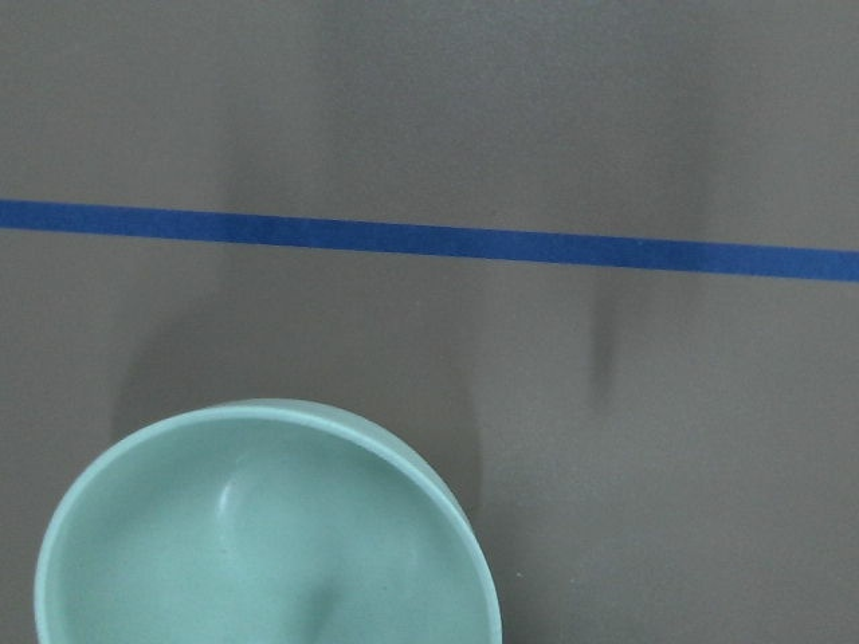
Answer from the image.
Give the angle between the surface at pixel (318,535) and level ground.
3 deg.

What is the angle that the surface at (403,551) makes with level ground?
21 deg.

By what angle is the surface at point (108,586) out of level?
64 deg.

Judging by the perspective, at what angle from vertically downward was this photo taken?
11 deg.

